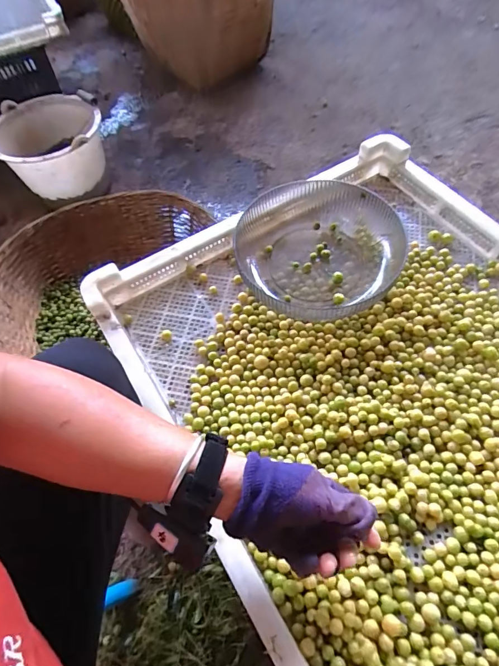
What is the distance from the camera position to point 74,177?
3.666ft

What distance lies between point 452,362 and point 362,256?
21.2cm

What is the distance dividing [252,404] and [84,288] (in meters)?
0.293

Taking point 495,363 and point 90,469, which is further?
point 495,363

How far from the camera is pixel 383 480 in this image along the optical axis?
45.1 centimetres

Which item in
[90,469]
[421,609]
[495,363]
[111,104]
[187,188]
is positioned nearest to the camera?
[90,469]

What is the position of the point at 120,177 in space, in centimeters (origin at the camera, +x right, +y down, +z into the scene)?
(-45.2, -53.9, 137.7)

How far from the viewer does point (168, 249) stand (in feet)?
2.026

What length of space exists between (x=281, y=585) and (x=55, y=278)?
0.890m

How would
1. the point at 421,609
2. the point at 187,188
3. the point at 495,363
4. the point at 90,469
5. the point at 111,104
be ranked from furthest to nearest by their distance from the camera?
1. the point at 111,104
2. the point at 187,188
3. the point at 495,363
4. the point at 421,609
5. the point at 90,469

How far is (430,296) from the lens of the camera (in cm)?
57.5

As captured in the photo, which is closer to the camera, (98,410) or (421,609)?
(98,410)

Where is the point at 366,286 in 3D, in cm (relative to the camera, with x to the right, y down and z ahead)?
(17.3, -6.7, 58.0)

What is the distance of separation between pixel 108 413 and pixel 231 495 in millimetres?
121

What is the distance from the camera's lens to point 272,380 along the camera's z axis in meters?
0.527

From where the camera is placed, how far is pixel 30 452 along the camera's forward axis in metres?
0.301

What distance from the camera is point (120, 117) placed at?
149.3 centimetres

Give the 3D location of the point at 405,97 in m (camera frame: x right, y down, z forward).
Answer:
(0.548, -0.824, 1.393)

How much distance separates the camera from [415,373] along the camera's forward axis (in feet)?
1.701

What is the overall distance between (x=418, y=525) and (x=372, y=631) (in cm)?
12.0

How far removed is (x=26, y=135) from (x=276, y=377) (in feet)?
3.900

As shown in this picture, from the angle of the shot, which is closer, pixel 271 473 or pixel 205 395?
pixel 271 473

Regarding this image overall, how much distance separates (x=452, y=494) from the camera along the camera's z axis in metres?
0.442
